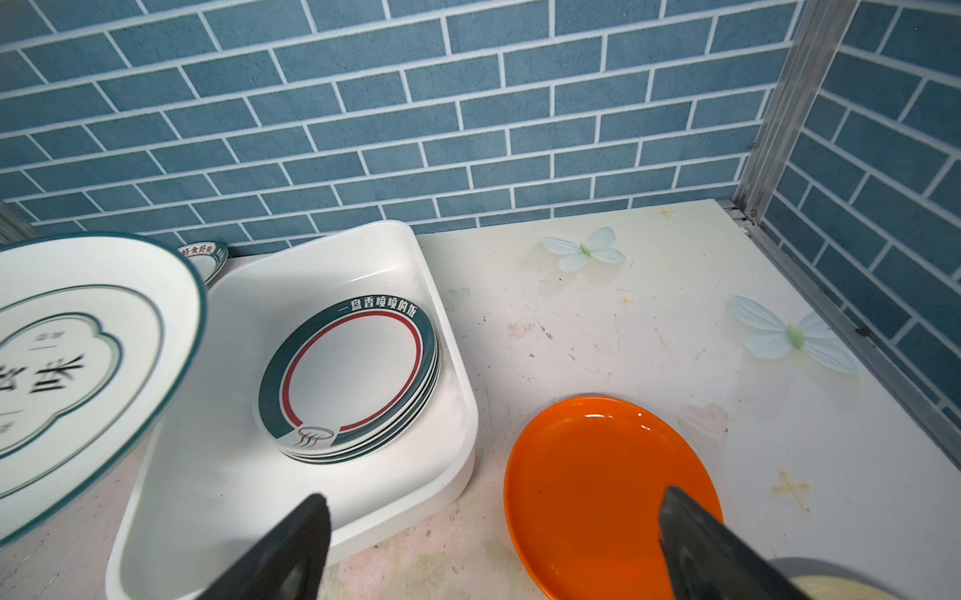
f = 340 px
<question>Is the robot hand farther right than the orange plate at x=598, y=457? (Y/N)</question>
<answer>N</answer>
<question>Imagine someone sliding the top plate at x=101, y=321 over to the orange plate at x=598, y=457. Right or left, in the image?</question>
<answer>right</answer>
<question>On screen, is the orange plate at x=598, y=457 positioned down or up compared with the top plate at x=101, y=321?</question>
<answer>down</answer>
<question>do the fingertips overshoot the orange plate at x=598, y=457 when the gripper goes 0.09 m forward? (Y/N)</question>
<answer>N</answer>
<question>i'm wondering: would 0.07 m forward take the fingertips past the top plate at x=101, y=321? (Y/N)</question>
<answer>N</answer>
